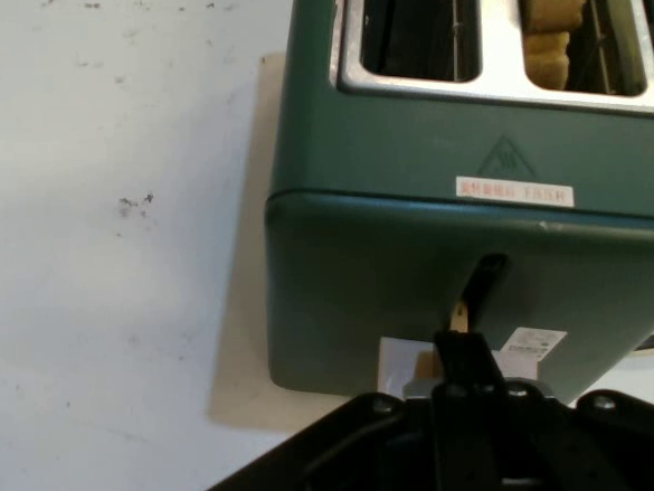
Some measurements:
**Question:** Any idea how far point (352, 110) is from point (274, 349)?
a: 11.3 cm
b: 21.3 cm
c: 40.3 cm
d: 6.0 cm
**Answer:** a

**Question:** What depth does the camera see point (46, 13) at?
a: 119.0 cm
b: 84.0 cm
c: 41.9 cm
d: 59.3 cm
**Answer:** c

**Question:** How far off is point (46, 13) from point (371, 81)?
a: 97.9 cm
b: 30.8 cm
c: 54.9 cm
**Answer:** b

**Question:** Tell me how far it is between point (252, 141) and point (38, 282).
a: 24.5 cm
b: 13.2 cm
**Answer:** b

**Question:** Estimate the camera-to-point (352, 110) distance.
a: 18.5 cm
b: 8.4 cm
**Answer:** a

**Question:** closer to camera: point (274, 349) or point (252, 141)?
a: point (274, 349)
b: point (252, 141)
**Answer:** a

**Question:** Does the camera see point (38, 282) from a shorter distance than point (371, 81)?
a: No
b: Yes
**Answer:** a

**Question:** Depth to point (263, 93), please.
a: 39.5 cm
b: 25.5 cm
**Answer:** a

